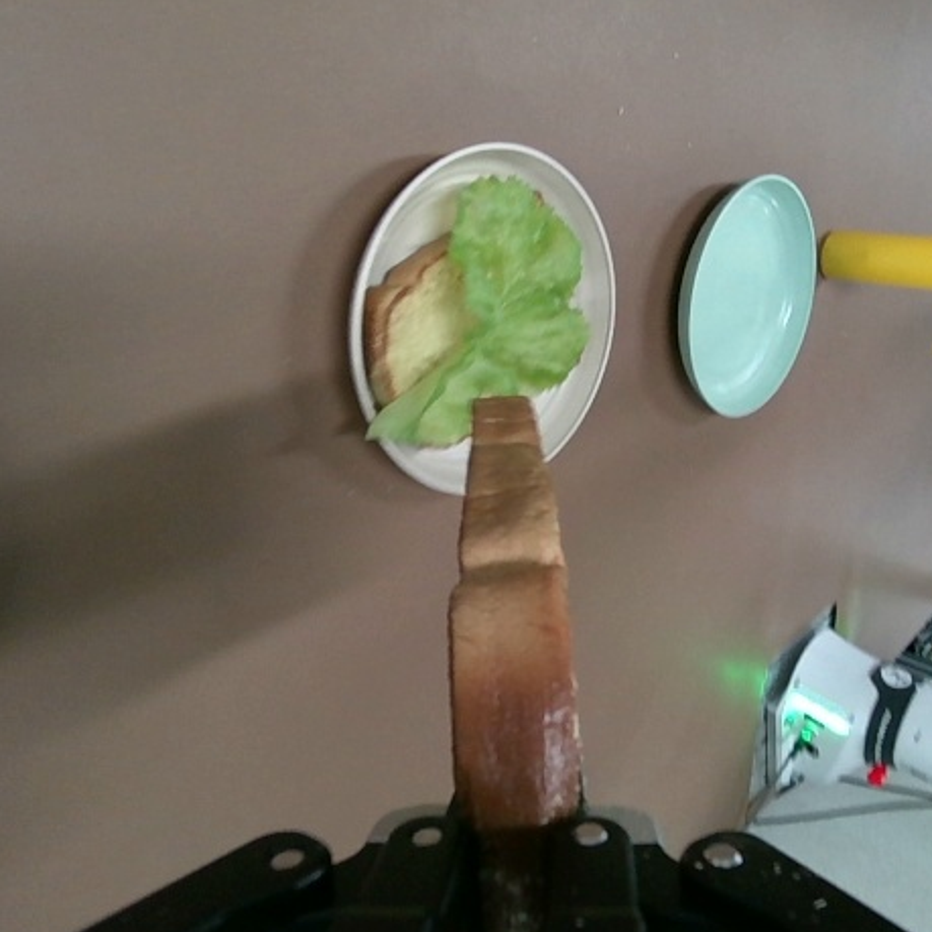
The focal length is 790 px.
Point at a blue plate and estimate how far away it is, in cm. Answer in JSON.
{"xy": [752, 269], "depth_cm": 68.4}
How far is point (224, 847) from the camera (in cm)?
43.6
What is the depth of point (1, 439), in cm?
30.8
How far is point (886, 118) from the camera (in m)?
0.81
